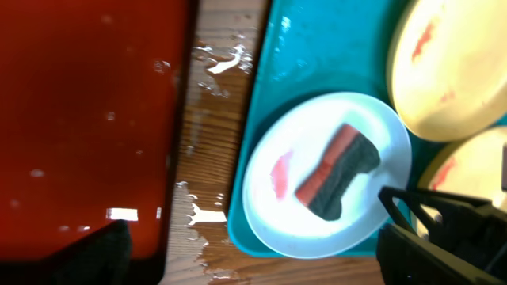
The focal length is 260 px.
- What's the camera's distance to the plate at (303, 237)? (in inches) Reply in plain English.
- Maybe 11.7 in.
- Tell me the width of the plate at (303, 237) in the real world. (in inches) Reply in plain English.
- 7.4 in wide.
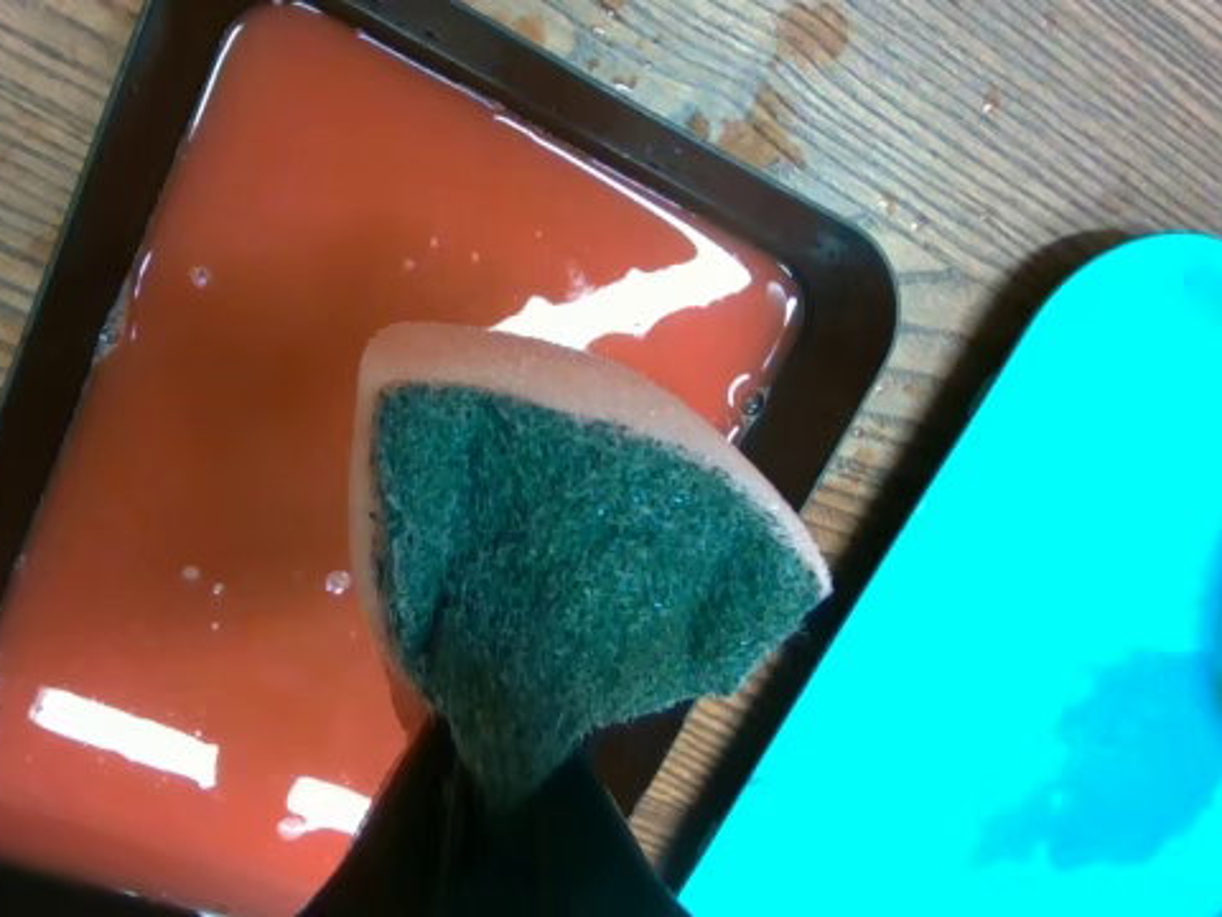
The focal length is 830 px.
- What's the camera's distance to the green sponge? (in inches) Reply in plain English.
- Maybe 3.2 in.
- Tell me the width of the green sponge in the real world. (in inches) Reply in plain English.
- 1.4 in wide.
